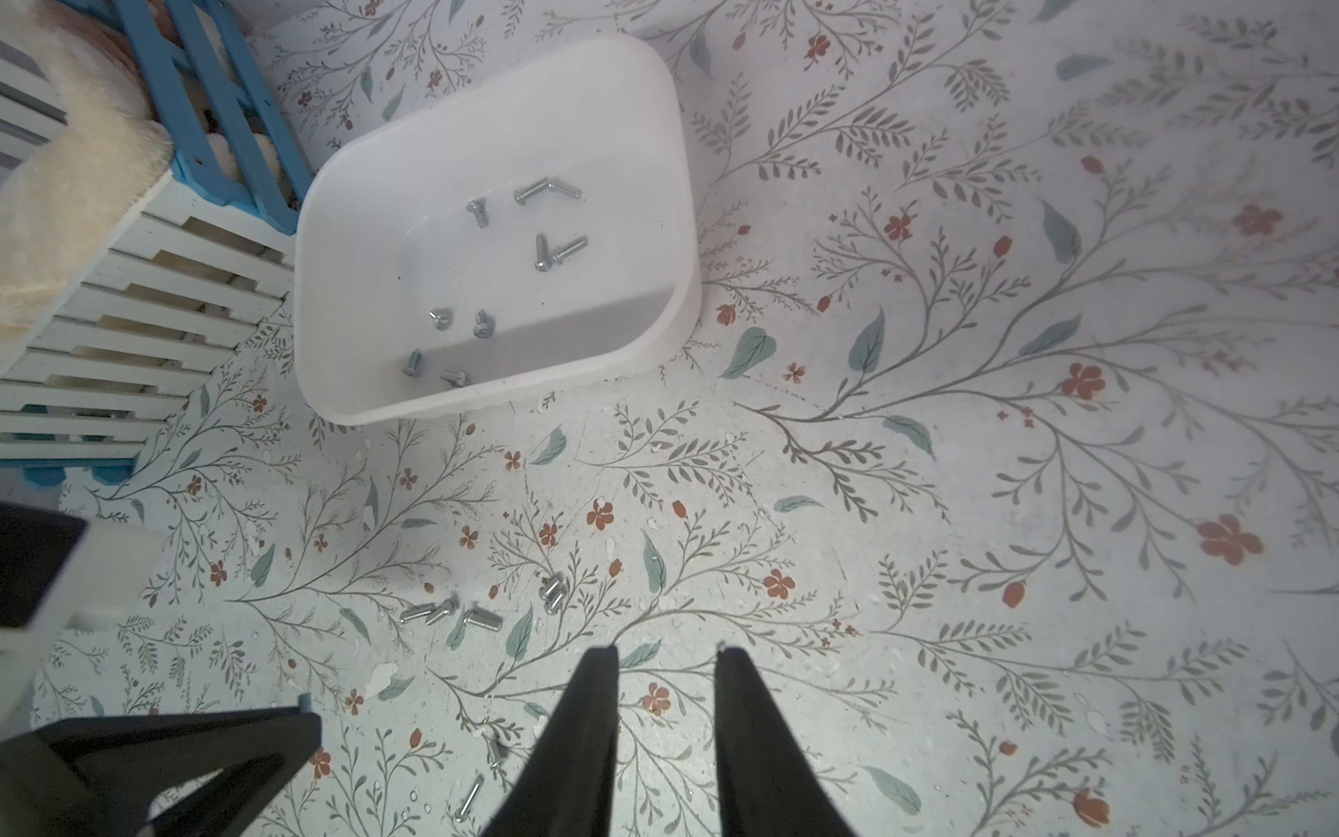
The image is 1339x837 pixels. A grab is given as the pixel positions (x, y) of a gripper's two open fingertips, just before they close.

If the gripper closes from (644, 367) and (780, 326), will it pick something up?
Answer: No

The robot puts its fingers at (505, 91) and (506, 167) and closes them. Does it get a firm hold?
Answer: Yes

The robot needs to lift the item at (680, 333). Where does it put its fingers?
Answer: [[540, 363], [557, 423]]

